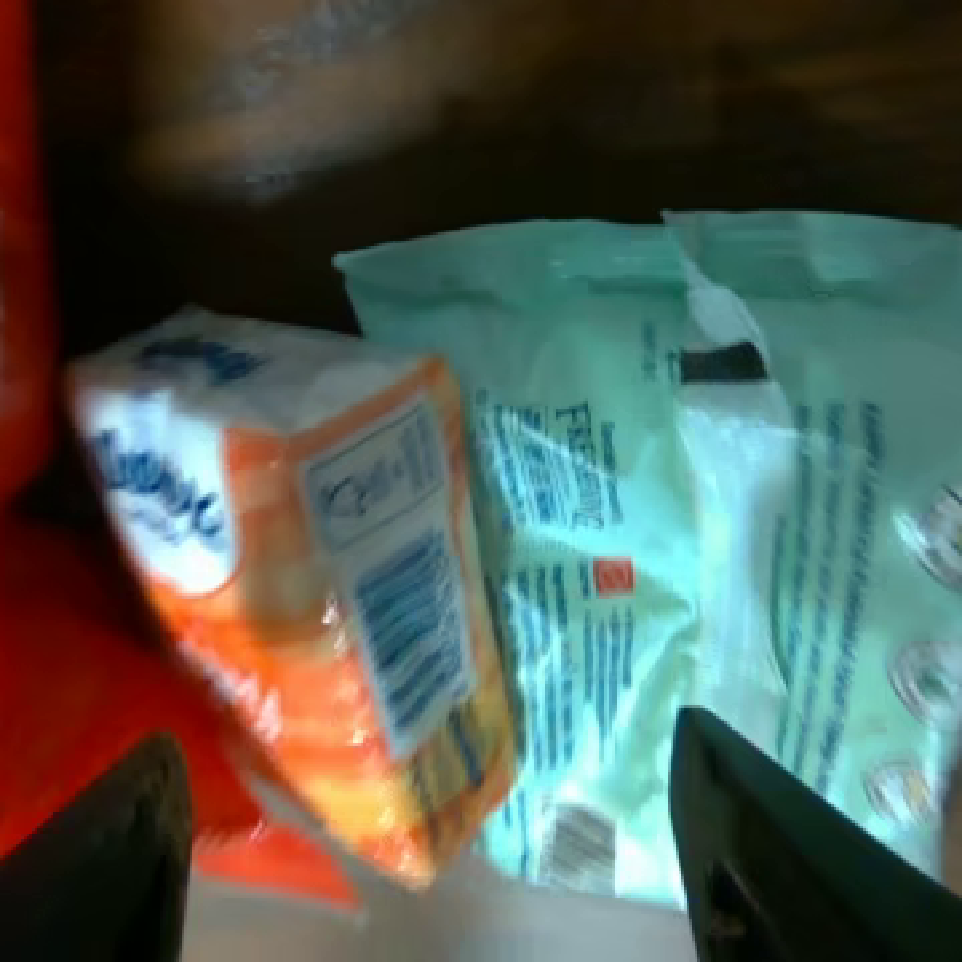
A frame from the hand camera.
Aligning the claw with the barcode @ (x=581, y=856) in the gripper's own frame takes 3 centimetres to the right and 4 centimetres down.
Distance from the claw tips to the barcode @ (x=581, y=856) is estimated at 6 centimetres.
